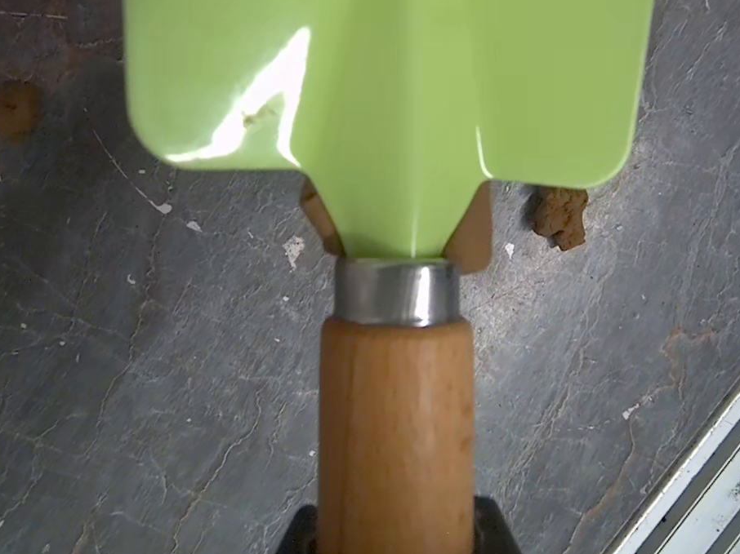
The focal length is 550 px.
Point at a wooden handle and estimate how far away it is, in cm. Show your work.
Position in the image: (394, 542)
Edges: (319, 529), (473, 530)
Apparent size = √((473 - 319)² + (530 - 529)²) = 154 px
Actual size ≈ 2.0 cm
Distance = focal length · actual size / apparent size = 550 · 2.0 / 154 = 7.1 cm
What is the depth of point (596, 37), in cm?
7.7
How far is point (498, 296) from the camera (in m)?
0.233
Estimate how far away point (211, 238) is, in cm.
21.2
